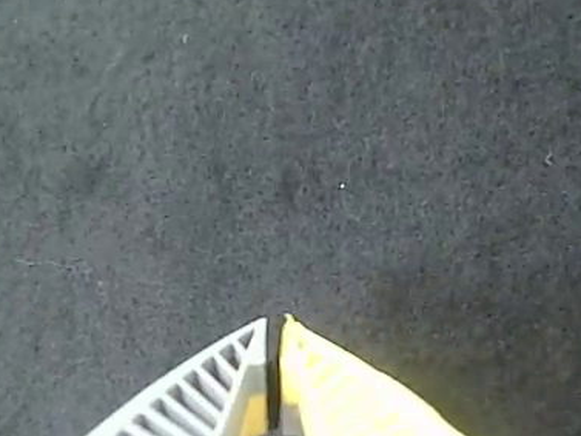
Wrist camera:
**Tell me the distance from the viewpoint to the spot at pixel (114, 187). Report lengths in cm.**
17.3 centimeters or so.

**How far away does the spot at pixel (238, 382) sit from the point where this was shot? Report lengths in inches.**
It's roughly 4.2 inches from the lens.

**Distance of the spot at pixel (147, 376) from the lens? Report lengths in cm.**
The spot at pixel (147, 376) sits about 16.0 centimeters away.

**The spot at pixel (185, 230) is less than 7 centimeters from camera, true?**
no

